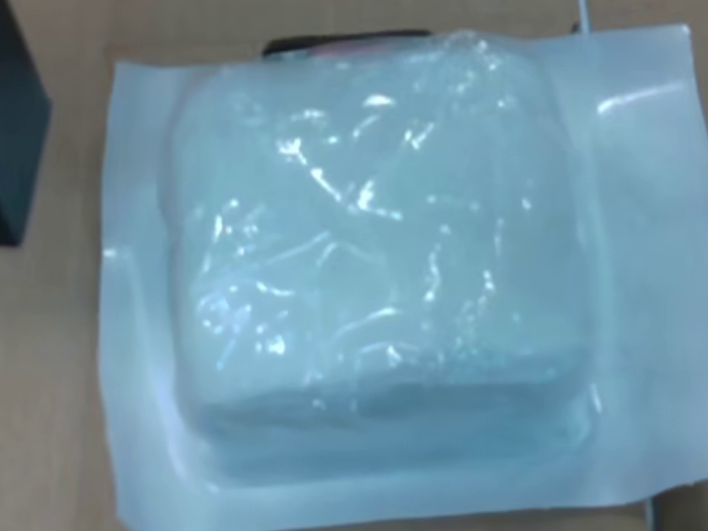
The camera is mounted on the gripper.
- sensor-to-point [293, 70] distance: 145 millimeters
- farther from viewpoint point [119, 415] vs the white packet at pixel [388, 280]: Point [119, 415]
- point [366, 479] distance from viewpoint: 148 millimeters
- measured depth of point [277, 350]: 130 millimeters
